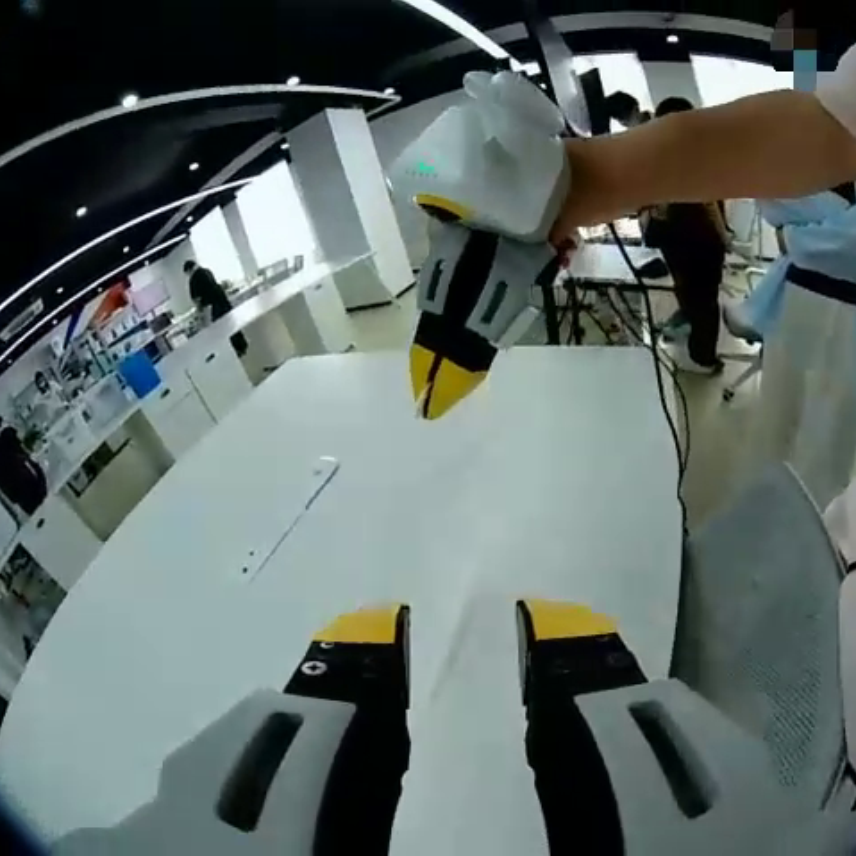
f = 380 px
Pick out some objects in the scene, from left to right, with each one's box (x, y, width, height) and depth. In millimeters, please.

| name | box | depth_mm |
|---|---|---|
| white cabinet | [141, 363, 52, 59] | 1887 |
| white cabinet | [150, 390, 64, 71] | 1941 |
| white desk | [159, 254, 213, 121] | 2802 |
| white cabinet | [188, 341, 66, 81] | 2173 |
| white cabinet | [282, 277, 72, 79] | 2909 |
| white desk | [566, 243, 95, 41] | 847 |

